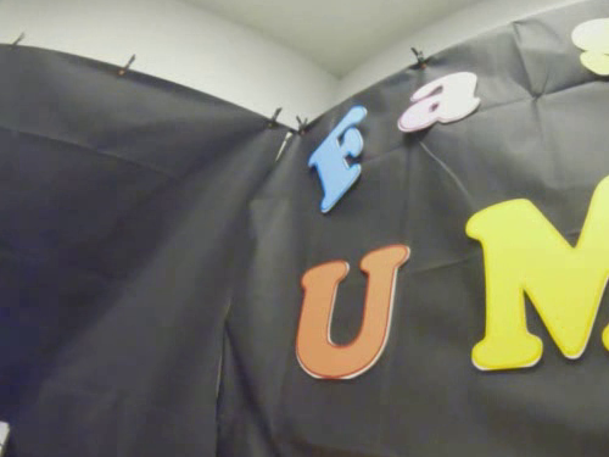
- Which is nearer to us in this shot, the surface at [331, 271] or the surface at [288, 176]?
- Of the surface at [331, 271] and the surface at [288, 176], the one in front from the camera's view is the surface at [331, 271].
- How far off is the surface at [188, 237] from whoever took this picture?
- In camera coordinates, the surface at [188, 237] has a depth of 1242 mm.
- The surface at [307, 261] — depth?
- From the lens, the surface at [307, 261] is about 1067 mm away.
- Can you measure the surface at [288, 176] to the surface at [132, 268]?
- The estimated distance from the surface at [132, 268] to the surface at [288, 176] is 643 mm.
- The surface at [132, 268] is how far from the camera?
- The image puts the surface at [132, 268] at a depth of 1095 mm.
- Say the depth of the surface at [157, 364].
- The estimated depth of the surface at [157, 364] from the camera is 995 mm.
